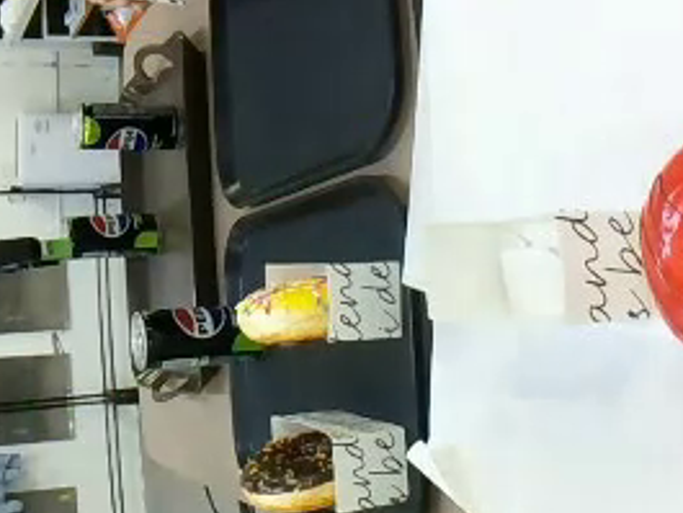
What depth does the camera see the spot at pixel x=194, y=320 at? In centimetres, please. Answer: approx. 82.9 cm
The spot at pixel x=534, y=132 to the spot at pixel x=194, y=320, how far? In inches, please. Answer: approx. 17.7 in
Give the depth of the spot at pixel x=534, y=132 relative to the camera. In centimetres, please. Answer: approx. 46.1 cm
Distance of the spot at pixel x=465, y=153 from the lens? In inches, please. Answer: approx. 19.9 in
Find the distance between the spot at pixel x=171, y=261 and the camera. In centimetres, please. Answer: approx. 108.9 cm
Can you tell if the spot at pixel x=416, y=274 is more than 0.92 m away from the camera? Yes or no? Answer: no
